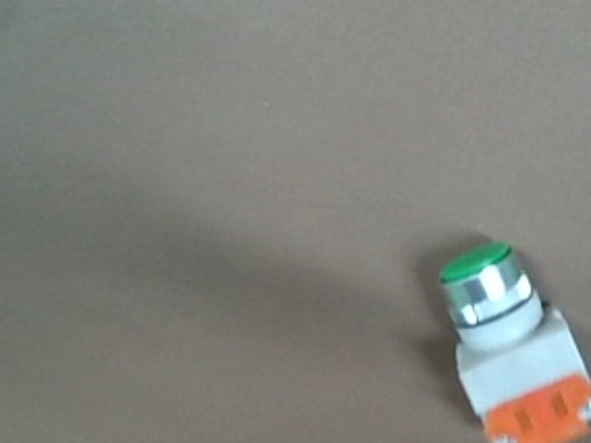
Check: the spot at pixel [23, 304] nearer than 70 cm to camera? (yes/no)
yes
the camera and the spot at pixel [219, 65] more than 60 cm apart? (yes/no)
no
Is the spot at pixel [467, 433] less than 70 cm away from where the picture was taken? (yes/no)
yes
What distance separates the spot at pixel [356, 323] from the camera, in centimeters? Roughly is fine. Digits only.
27
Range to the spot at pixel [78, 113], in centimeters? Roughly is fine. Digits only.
28
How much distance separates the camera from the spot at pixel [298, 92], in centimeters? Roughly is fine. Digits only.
26
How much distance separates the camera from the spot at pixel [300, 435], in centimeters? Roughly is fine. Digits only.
28
